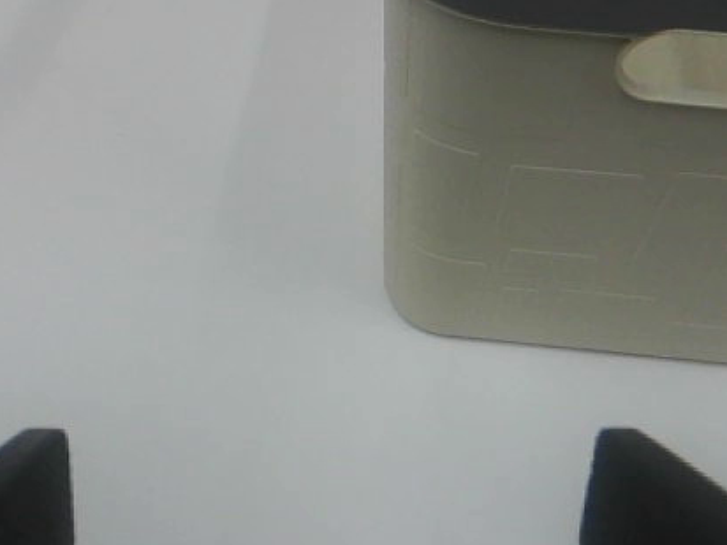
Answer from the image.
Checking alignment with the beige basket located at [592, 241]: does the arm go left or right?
right
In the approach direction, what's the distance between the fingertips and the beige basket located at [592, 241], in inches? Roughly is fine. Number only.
8
